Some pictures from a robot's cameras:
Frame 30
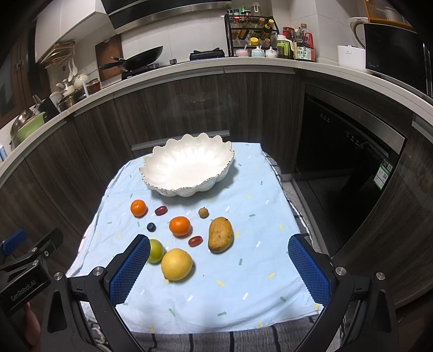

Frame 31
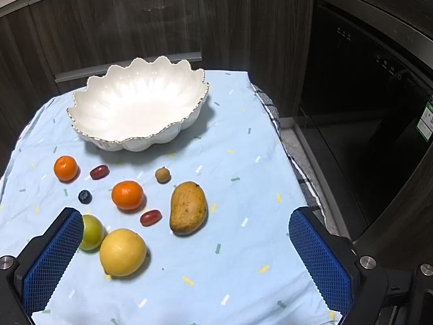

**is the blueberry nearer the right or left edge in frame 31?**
left

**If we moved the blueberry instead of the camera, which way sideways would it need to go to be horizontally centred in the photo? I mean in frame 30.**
right

